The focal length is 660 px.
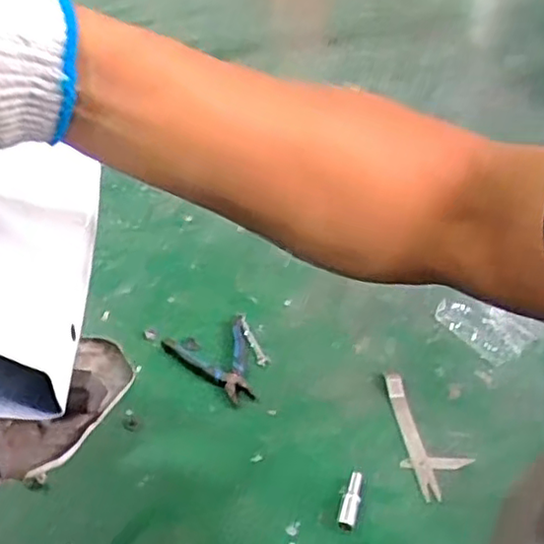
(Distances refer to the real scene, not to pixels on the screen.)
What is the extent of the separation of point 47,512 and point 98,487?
0.068 metres

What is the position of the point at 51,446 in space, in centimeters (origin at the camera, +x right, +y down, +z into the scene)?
(-19.2, 15.3, 57.5)

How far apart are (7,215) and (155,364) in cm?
74.5

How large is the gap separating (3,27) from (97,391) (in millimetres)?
417

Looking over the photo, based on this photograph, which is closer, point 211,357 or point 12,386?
point 12,386

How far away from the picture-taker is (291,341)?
3.648 ft

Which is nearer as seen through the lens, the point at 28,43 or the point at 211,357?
the point at 28,43

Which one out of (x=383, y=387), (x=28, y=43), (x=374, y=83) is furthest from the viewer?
(x=374, y=83)

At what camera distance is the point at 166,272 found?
1.280 m

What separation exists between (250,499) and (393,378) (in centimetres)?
28.8

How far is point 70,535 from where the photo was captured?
0.797 metres

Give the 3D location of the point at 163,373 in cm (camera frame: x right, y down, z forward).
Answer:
(-17.4, 16.1, 104.9)

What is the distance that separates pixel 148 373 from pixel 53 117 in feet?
2.718

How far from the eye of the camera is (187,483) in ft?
2.836

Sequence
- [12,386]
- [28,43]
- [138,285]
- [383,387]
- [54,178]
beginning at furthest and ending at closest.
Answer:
1. [138,285]
2. [383,387]
3. [54,178]
4. [12,386]
5. [28,43]

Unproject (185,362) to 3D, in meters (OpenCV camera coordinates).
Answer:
(-0.137, 0.143, 1.048)

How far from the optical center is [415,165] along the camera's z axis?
0.317 metres

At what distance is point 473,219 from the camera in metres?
0.324

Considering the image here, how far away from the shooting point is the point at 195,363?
3.429ft

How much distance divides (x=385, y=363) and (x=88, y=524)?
502mm

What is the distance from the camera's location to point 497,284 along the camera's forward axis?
1.080ft

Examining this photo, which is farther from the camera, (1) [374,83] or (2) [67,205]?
(1) [374,83]

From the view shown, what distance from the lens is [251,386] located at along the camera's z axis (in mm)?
1015
